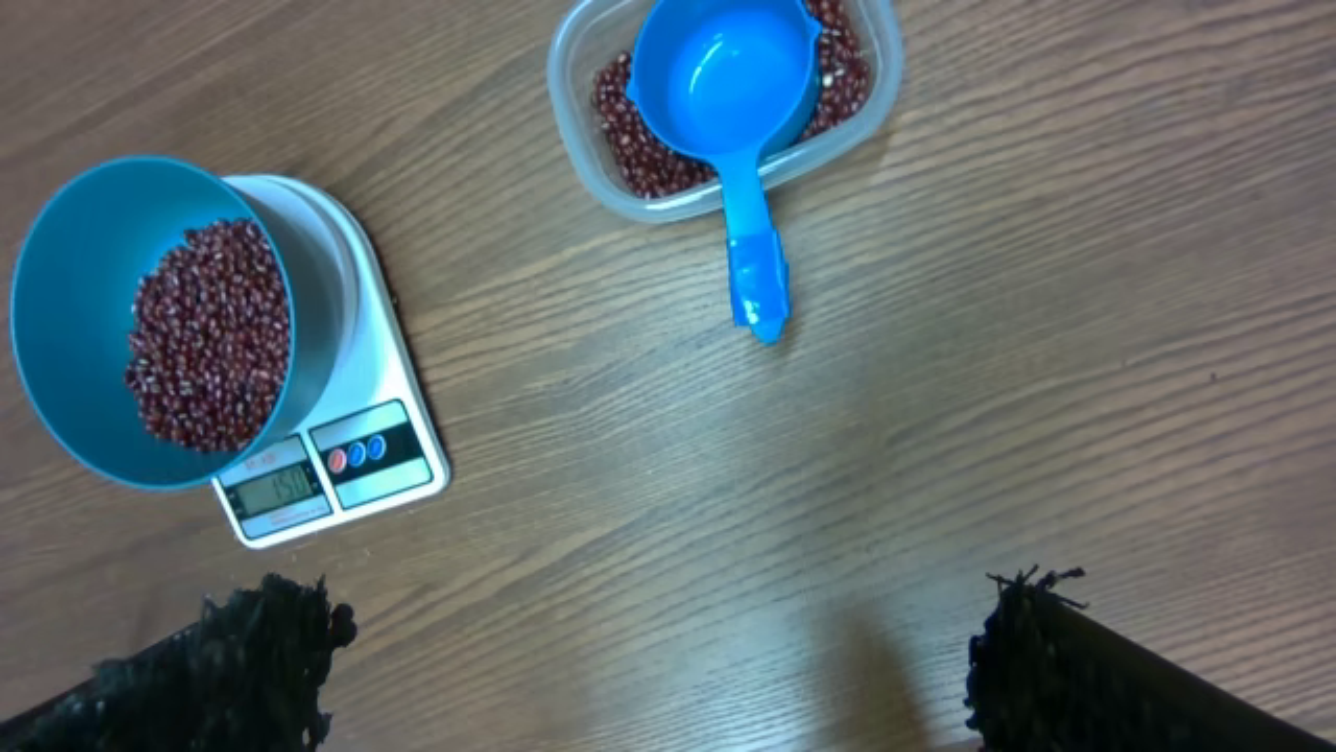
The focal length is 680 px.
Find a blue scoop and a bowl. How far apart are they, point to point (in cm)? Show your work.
Blue scoop: pixel (721, 90), depth ≈ 35.1 cm
Bowl: pixel (117, 218), depth ≈ 36.7 cm
Offset in the image plane ≈ 33.4 cm
Depth offset = 36.7 - 35.1 = 1.6 cm
Straight-line distance = √(offset in the image plane² + depth offset²) = √(33.4² + 1.6²) = 33.4 cm
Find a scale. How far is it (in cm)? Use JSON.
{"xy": [360, 462], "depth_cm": 41.6}
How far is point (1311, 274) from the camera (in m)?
0.34
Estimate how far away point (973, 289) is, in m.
0.37
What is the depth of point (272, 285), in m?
0.38
